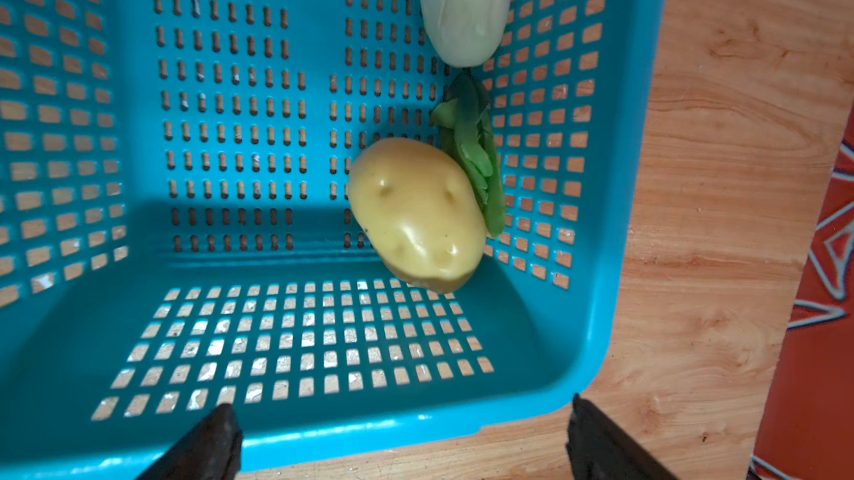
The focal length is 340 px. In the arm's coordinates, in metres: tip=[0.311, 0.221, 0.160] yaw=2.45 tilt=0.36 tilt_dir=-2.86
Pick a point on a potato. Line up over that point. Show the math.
Potato: at (417, 207)
Spot straight below the gripper: (359, 270)
Offset right in the picture ≈ 0.027 m
Offset up in the picture ≈ 0.042 m
Picture right, in the arm's axes = (cos(yaw), sin(yaw)) = (cos(2.45), sin(2.45)) = (-0.770, 0.638)
Picture up, in the arm's axes = (-sin(yaw), cos(yaw)) = (-0.638, -0.770)
Move = offset right · picture right + offset up · picture up = 0.027 · (-0.770, 0.638) + 0.042 · (-0.638, -0.770) = (-0.048, -0.015) m
New position = tip + move = (0.311, 0.221) + (-0.048, -0.015) = (0.263, 0.206) m
Length of the move = √((-0.048)² + (-0.015)²) = 0.050 m
Lined up before moving (within 0.02 m)? 0.050 ≥ 0.02, so no
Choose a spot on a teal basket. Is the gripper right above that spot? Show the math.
Teal basket: at (33, 403)
Spot straight below the gripper: (359, 270)
Offset right in the picture ≈ -0.126 m
Offset up in the picture ≈ -0.016 m
Picture right, in the arm's axes = (cos(yaw), sin(yaw)) = (cos(2.45), sin(2.45)) = (-0.770, 0.638)
Picture up, in the arm's axes = (-sin(yaw), cos(yaw)) = (-0.638, -0.770)
Move = offset right · picture right + offset up · picture up = -0.126 · (-0.770, 0.638) + (-0.016) · (-0.638, -0.770) = (0.107, -0.068) m
New position = tip + move = (0.311, 0.221) + (0.107, -0.068) = (0.418, 0.153) m
Length of the move = √(0.107² + (-0.068)²) = 0.127 m
Lined up (within 0.02 m)? 0.127 ≥ 0.02, so no
